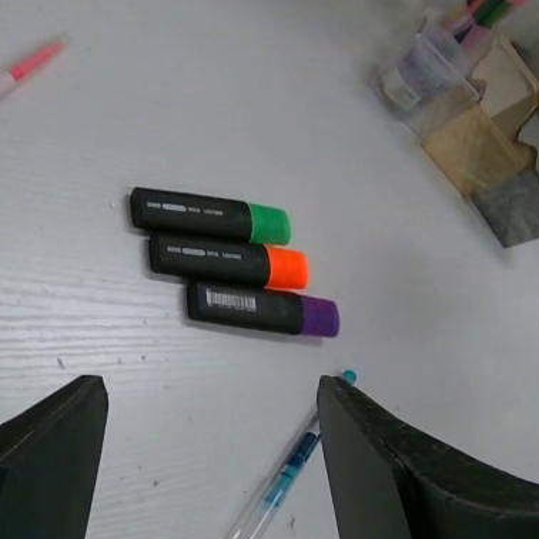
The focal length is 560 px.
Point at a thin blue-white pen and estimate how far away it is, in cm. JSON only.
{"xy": [283, 472], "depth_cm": 31.2}
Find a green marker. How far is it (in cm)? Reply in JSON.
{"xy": [207, 214], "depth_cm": 32.0}
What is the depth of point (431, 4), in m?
0.546
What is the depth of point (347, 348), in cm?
38.0
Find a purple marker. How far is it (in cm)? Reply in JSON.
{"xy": [261, 308], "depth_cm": 32.4}
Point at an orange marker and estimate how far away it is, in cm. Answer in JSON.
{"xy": [226, 261], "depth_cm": 31.9}
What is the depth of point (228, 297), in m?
0.314
